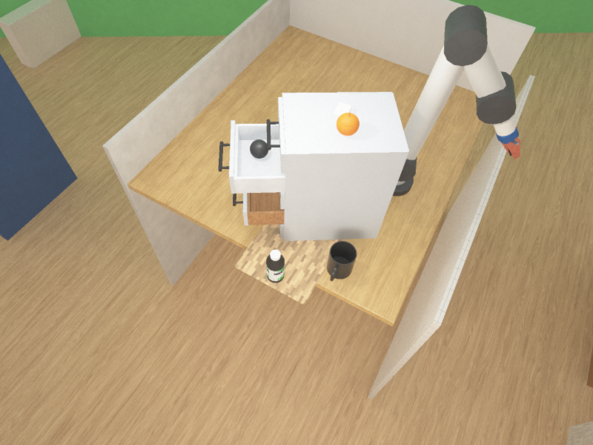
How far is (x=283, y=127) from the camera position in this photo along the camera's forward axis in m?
1.126

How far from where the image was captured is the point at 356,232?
55.21 inches

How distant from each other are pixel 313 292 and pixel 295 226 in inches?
37.97

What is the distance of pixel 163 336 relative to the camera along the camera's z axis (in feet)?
6.827

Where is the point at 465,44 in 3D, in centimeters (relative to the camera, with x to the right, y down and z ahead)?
(41.5, -43.7, 103.1)

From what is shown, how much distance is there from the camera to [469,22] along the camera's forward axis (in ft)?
3.331

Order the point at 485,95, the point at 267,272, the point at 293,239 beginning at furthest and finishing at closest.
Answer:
1. the point at 293,239
2. the point at 267,272
3. the point at 485,95

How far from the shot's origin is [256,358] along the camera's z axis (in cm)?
203.8

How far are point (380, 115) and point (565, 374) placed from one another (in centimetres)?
174.5

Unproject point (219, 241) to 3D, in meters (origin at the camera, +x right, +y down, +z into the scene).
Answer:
(-0.440, 0.107, 2.391)

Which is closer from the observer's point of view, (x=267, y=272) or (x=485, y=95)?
(x=485, y=95)

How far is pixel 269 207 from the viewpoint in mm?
1383

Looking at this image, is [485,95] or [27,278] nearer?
[485,95]

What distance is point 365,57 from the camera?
199.5cm

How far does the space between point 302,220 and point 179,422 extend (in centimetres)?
117.9

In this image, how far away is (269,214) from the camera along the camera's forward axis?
1.302 metres

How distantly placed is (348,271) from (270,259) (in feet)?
0.815
